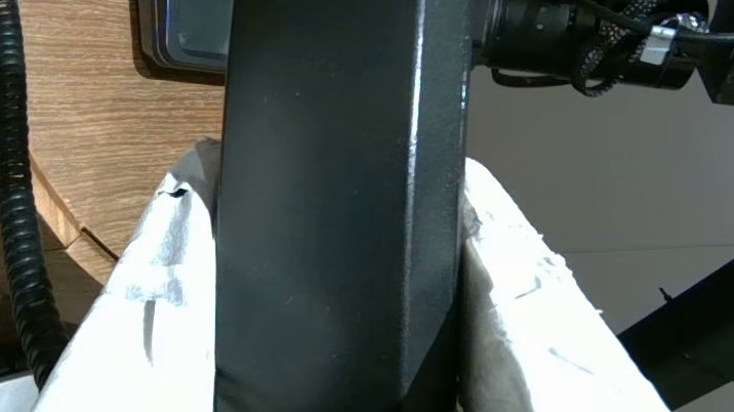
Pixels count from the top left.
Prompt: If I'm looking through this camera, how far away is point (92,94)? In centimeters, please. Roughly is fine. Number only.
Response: 34

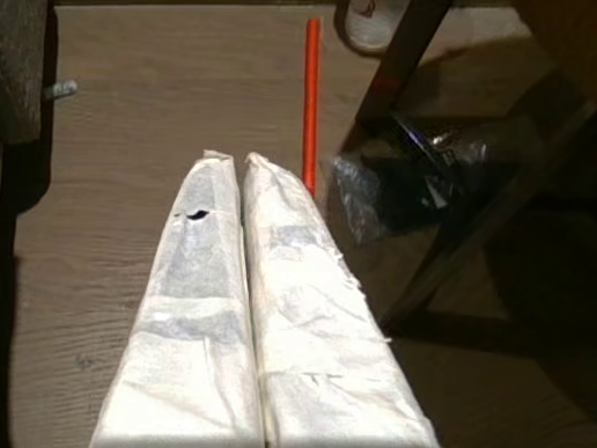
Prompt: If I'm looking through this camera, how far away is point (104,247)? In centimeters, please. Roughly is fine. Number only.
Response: 74

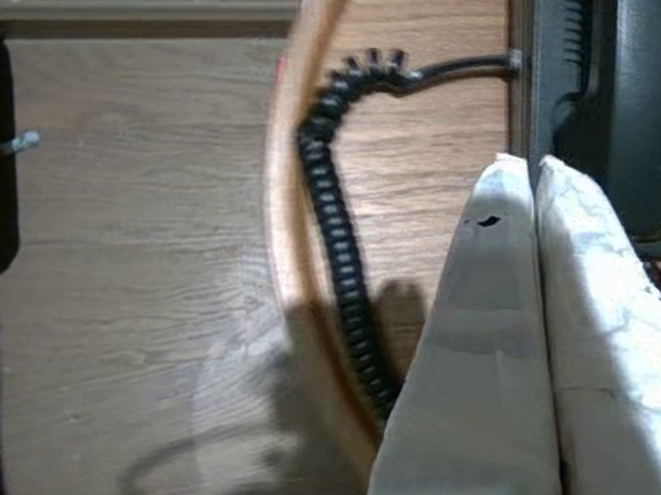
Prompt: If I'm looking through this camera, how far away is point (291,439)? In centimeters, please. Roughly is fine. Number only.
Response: 91

